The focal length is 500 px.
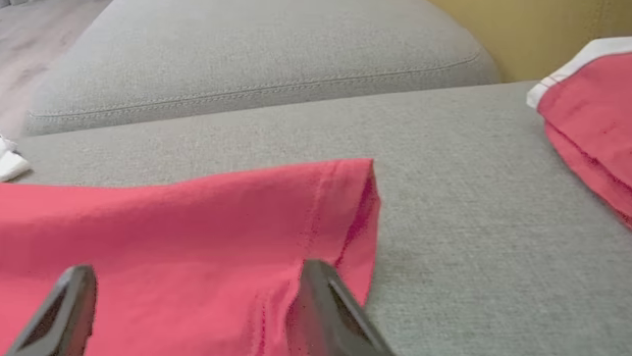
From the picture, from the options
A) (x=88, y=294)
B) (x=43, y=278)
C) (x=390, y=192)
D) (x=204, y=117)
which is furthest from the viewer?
(x=204, y=117)

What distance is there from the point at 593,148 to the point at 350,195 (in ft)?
0.437

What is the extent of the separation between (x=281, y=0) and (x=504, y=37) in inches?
11.37

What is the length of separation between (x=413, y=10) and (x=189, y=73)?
307 mm

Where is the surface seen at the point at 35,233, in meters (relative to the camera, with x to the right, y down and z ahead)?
(-0.122, 0.023, 0.200)

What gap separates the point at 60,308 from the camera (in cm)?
8.4

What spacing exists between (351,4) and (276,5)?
0.099 meters

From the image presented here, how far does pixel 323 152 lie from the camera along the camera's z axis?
307 mm

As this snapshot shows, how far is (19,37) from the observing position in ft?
8.016

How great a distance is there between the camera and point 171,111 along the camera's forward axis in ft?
1.792

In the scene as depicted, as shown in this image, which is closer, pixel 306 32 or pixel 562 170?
pixel 562 170

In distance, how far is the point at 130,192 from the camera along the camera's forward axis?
207mm

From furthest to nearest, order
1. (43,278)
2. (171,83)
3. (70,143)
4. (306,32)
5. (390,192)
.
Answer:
(306,32) > (171,83) > (70,143) > (390,192) > (43,278)

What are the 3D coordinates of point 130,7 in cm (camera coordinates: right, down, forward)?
(-31.6, -29.6, 85.8)

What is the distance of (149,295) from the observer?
19.0 cm

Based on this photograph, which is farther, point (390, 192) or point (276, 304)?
point (390, 192)

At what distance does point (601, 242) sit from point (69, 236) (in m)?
0.221

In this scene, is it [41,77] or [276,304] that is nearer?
[276,304]

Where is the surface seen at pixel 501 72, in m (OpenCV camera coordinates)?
(0.207, -0.118, 0.668)

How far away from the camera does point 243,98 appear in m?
0.558

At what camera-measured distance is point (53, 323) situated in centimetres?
8.3

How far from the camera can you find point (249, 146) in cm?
31.8

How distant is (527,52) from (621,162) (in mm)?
390
